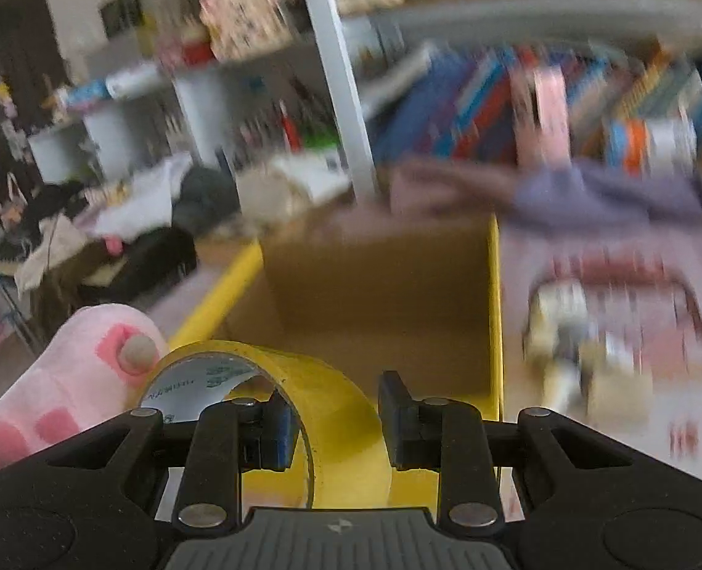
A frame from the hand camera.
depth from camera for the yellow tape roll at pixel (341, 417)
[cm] Approx. 12.0 centimetres.
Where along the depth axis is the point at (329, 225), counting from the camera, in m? Approx. 0.744 metres.
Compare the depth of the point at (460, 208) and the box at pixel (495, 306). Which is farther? The point at (460, 208).
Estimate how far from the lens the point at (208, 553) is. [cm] Approx. 4.8 centimetres.
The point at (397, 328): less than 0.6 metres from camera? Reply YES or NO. YES.
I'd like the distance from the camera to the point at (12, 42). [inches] Approx. 53.3 inches.
